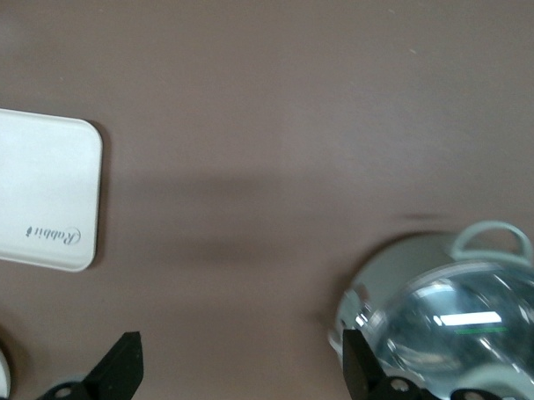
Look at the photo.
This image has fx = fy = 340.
Operator: distance camera the pot at pixel (445, 307)
[mm] Roughly is fine.
Robot: ~411 mm
Operator: Is the pot at pixel (445, 307) located on the left relative to the gripper in this image?
Robot: No
